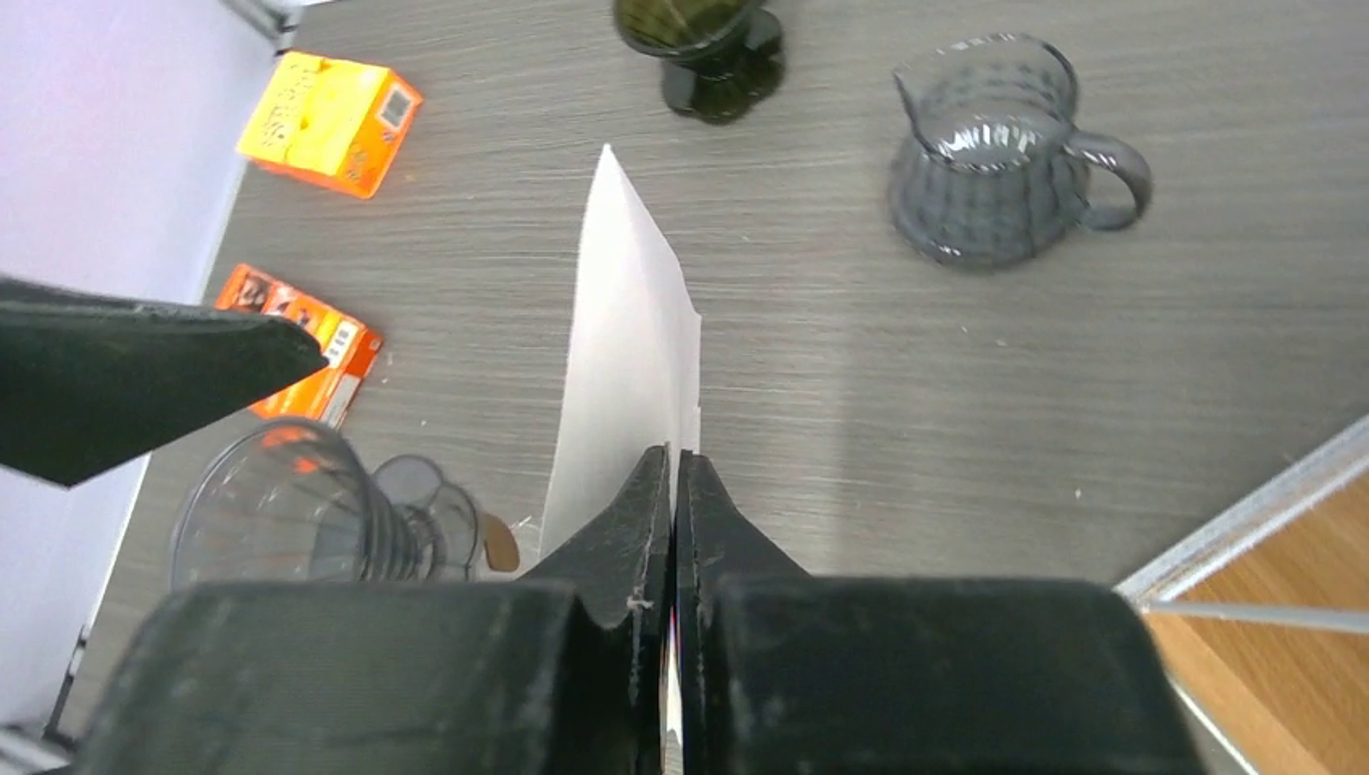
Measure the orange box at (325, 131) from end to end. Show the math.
True span ≈ 11.0 cm
Edges: (302, 178), (359, 64)
Apparent span = √((359 − 302)² + (178 − 64)²) = 127 px
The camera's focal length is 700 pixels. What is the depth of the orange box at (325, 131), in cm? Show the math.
Depth = focal length × true span ÷ apparent span = 700 × 11.0 ÷ 127 = 60.6 cm
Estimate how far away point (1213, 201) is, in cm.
38.0
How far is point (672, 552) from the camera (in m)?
0.095
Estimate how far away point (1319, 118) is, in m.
0.373
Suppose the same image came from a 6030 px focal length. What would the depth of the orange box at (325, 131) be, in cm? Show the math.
Depth = focal length × true span ÷ apparent span = 6030 × 11.0 ÷ 127 = 522.3 cm
